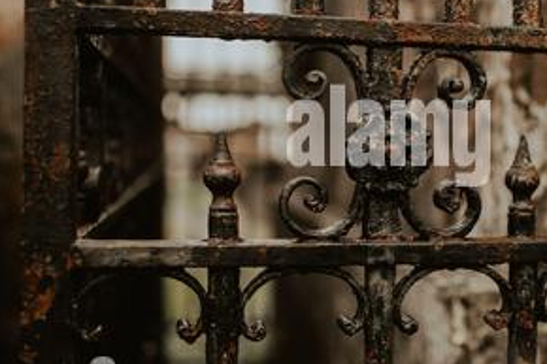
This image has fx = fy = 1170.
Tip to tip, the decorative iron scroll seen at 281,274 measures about 8.7 centimetres.
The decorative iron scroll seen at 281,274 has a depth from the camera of 82.6 centimetres.
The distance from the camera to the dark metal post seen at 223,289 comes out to 81.7 centimetres.
